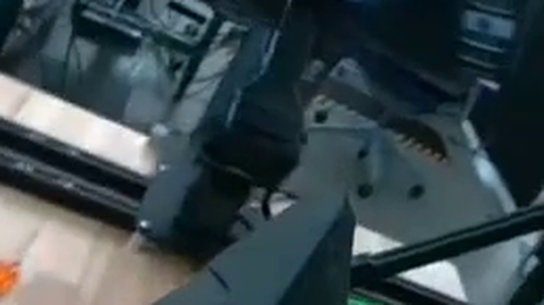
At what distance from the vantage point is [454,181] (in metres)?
3.70

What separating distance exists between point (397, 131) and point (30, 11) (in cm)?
206.7

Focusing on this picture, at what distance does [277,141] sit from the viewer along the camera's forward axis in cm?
63.5

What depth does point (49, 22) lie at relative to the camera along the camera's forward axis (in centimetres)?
267.2

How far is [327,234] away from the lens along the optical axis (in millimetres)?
87

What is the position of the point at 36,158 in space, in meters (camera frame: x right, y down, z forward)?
(-0.212, 0.004, 0.693)

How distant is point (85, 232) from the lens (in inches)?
25.90

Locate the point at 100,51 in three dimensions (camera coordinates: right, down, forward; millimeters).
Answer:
(-625, -386, 2717)

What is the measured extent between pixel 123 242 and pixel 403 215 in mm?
2519

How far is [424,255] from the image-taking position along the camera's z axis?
694mm

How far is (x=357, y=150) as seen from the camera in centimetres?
343.7

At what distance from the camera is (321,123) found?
3472mm

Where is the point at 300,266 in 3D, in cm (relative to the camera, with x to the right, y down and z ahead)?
(0.3, 1.2, 7.7)

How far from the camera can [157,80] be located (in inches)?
108.75

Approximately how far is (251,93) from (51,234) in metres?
0.21
